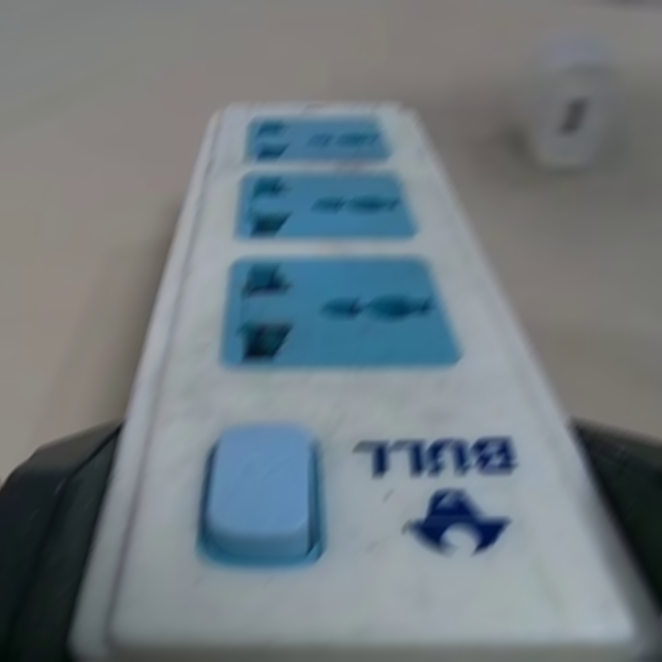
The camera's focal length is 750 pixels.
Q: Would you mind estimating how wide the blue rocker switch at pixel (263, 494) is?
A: 12mm
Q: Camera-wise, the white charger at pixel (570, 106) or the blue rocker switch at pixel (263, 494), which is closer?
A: The blue rocker switch
